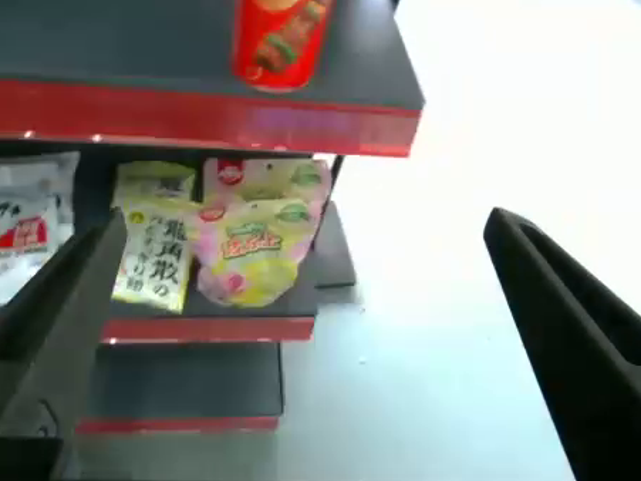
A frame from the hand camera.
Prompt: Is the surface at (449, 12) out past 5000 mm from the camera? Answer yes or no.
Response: No.

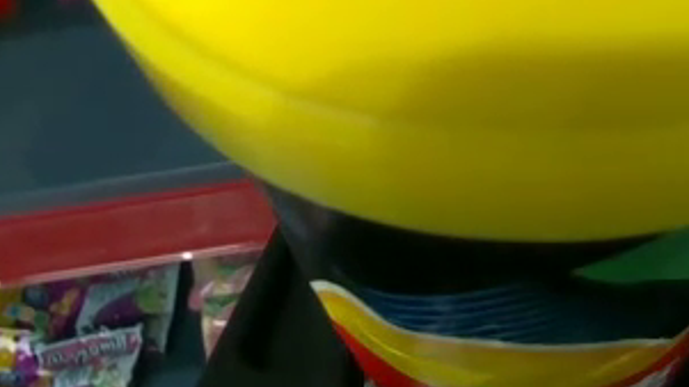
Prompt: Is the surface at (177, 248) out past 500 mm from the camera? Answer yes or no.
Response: No.

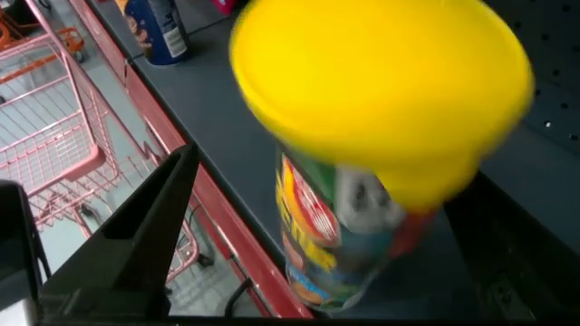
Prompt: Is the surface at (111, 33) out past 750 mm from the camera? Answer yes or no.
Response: No.

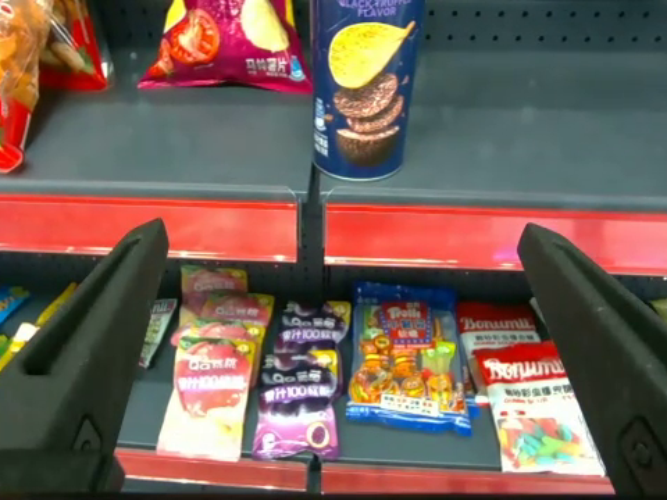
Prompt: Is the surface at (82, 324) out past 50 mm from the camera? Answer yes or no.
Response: Yes.

